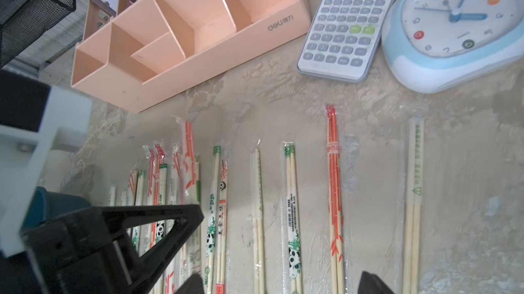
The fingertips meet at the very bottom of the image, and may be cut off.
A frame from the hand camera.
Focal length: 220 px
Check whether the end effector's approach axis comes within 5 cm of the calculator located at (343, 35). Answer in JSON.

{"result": false}

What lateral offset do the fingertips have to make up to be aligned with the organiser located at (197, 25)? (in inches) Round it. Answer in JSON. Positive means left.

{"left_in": 5}

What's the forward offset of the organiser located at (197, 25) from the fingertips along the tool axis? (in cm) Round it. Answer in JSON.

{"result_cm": 30}

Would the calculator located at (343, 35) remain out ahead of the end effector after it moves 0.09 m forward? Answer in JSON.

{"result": true}

